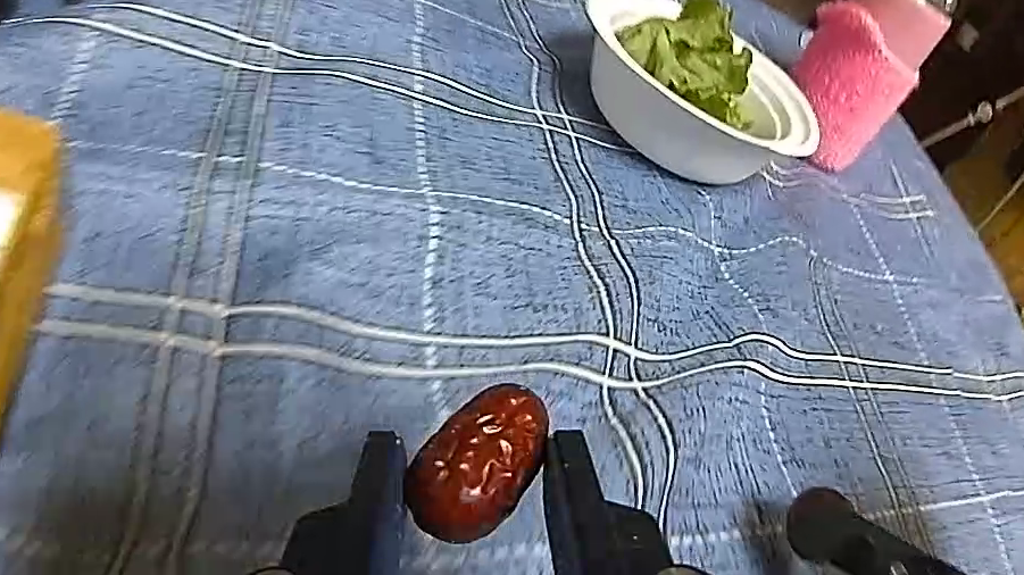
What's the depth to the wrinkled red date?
5.3 in

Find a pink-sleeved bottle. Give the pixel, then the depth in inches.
877,51, 14.8 in

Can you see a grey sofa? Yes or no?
No

